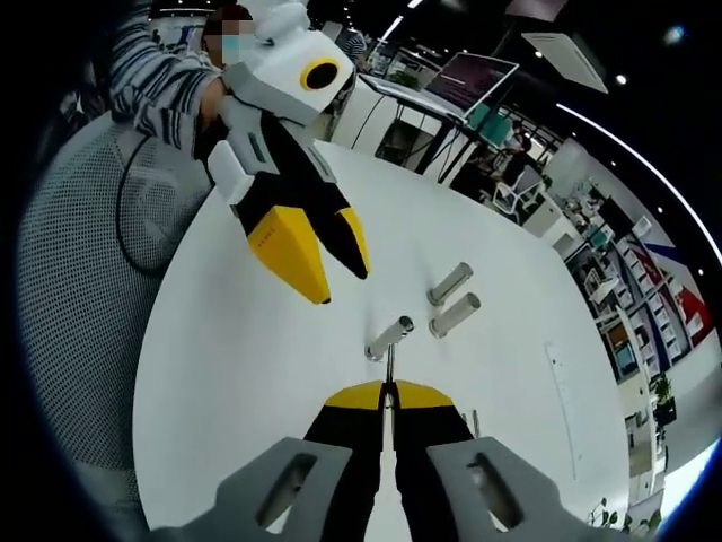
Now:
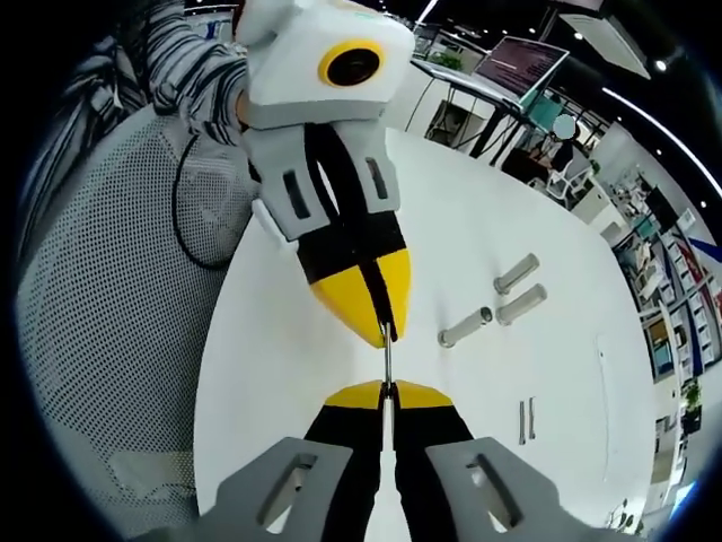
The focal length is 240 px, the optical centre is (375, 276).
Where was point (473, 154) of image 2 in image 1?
[418, 170]
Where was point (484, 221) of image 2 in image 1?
[420, 235]
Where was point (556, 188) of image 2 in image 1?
[505, 202]
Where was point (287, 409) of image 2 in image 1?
[215, 420]
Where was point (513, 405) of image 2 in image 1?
hidden
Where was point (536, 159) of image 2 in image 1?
[487, 175]
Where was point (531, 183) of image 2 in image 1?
[481, 199]
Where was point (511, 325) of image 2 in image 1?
[446, 336]
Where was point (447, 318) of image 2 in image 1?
[374, 331]
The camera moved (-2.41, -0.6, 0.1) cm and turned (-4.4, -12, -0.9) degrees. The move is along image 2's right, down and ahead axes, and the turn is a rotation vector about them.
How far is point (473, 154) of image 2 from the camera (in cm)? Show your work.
Same point in image 1: (418, 170)
Lens distortion: too large to triangulate
Depth by eye ≈ 72.8 cm
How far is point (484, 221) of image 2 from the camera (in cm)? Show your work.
Same point in image 1: (420, 235)
Lens distortion: too large to triangulate
Depth by eye ≈ 34.6 cm
